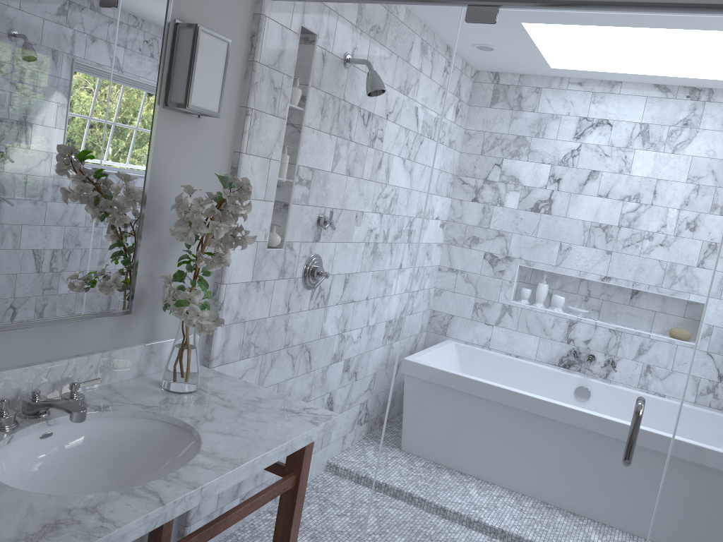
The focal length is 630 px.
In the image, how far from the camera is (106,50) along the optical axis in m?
1.68

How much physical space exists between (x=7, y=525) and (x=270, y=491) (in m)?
0.78

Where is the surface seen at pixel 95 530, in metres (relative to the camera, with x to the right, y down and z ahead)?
(-0.51, 0.50, 1.20)

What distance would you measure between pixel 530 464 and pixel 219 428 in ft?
11.3

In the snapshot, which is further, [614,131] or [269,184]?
[614,131]

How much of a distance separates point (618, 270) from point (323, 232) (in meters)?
2.72

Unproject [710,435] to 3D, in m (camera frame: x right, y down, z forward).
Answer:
(2.81, 1.32, 5.03)

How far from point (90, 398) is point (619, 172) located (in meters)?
5.57

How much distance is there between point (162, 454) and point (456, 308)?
180 inches

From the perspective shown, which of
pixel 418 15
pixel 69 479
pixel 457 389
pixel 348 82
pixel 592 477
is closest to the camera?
pixel 69 479

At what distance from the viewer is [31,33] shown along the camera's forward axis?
4.87 ft

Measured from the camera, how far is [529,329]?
225 inches

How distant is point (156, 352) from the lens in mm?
2103

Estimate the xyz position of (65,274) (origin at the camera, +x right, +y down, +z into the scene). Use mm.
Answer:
(-809, 11, 1711)

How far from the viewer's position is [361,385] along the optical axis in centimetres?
528

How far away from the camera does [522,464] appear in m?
4.63

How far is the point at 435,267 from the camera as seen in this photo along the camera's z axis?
6.28 metres

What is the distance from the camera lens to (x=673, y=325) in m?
5.51

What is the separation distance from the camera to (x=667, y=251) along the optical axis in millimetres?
5686

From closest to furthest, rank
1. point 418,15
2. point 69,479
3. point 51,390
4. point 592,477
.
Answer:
point 69,479 → point 51,390 → point 592,477 → point 418,15

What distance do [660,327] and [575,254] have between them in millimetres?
976

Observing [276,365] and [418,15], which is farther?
[418,15]

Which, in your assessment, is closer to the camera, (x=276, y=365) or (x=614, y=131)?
(x=276, y=365)
